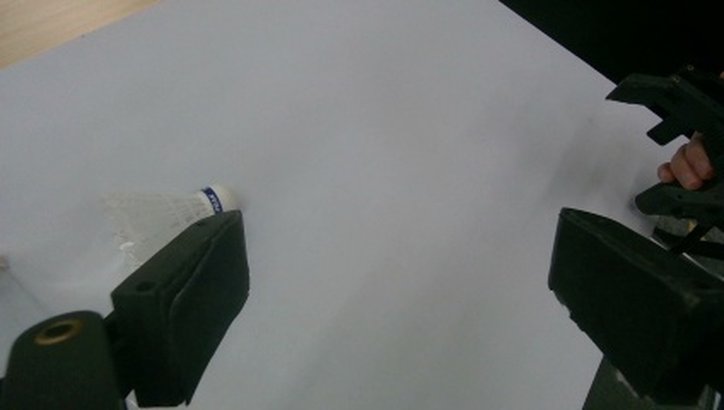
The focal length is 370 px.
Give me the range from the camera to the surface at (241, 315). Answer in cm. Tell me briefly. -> Close to 25.0 centimeters.
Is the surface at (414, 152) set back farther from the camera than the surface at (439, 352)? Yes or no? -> Yes
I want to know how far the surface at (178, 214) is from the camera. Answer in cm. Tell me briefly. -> 23.2 centimeters.
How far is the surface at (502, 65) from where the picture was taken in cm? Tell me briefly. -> 41.8 centimeters or so.
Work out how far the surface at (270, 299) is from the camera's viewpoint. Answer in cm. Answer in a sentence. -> The depth is 25.8 centimeters.
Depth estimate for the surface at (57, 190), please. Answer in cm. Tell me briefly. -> Depth: 25.4 centimeters.
